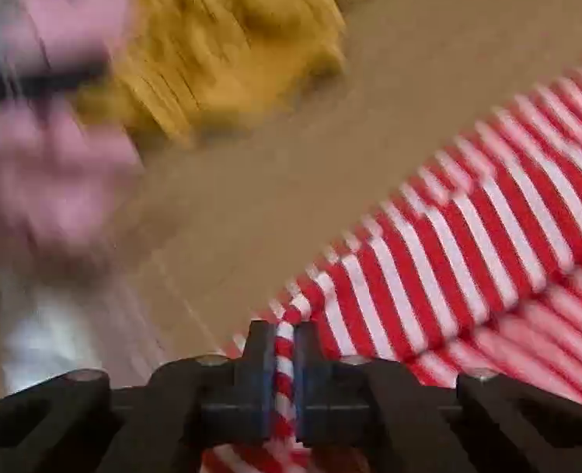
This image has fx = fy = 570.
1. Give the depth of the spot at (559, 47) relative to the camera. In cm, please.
27.6cm
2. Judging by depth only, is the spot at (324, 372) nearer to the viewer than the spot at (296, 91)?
yes
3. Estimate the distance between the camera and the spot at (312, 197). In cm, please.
28.7cm
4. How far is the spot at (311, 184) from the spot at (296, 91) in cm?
10.5cm
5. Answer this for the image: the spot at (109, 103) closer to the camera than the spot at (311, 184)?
no
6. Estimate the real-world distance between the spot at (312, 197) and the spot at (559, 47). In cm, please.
15.5cm
